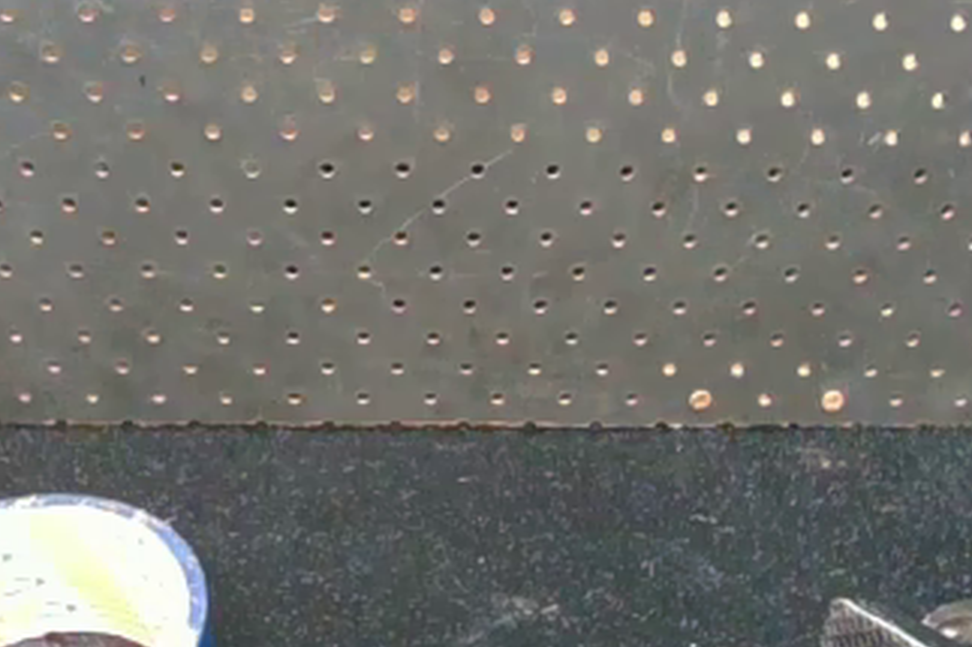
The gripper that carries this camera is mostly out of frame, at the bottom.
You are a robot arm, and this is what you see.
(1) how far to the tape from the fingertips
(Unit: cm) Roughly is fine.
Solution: About 21 centimeters
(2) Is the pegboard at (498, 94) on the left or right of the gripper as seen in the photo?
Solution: Right
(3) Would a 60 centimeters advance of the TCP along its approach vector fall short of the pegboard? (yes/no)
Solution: No
